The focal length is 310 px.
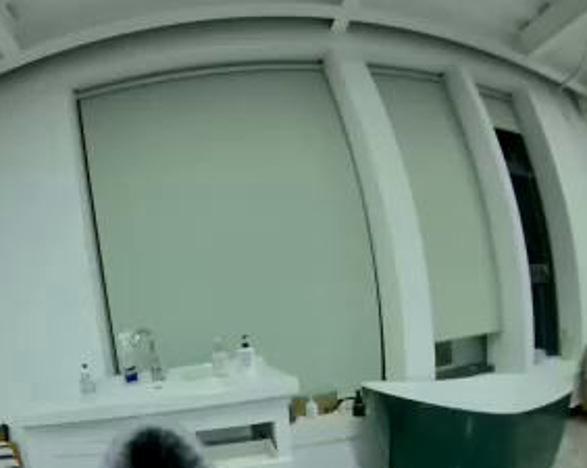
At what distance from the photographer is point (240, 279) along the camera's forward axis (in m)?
1.717

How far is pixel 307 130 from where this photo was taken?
6.904 feet

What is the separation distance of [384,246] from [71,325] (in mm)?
1730

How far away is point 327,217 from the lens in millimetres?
1989

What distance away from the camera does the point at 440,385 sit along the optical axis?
62.47 inches

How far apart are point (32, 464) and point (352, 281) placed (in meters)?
1.860

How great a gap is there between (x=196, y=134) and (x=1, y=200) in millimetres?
1160

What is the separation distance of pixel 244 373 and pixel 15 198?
148.4 cm

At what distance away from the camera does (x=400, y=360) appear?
177.8cm

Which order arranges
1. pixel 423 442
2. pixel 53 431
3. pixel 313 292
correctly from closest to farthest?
pixel 53 431, pixel 423 442, pixel 313 292

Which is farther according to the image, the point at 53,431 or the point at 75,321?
the point at 75,321

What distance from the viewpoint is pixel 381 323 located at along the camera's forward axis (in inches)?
76.56

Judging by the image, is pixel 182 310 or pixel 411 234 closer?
pixel 182 310

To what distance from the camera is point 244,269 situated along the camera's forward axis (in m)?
1.740

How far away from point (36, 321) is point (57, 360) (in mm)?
233

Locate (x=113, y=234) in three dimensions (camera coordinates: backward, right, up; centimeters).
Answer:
(-154.9, -93.4, 5.2)

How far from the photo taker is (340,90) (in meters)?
2.174

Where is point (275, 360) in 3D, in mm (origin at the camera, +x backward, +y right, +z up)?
(-1675, -65, -676)

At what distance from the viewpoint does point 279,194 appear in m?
1.924

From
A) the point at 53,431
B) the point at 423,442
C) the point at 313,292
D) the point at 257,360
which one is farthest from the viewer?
the point at 313,292

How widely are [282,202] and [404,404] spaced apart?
120.0 cm

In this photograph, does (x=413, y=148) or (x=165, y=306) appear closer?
(x=165, y=306)

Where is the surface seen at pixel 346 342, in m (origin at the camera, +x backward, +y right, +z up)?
(-1.849, 0.329, -0.594)
